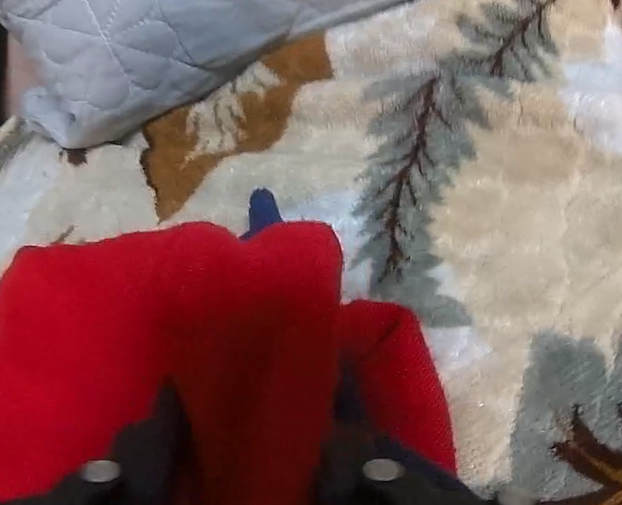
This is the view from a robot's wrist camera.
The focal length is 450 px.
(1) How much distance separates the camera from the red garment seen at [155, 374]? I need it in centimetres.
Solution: 11.6 centimetres
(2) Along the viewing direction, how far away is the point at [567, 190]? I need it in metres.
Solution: 0.160 metres
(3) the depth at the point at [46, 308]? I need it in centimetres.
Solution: 14.4 centimetres
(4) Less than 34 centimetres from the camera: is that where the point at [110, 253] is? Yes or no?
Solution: yes
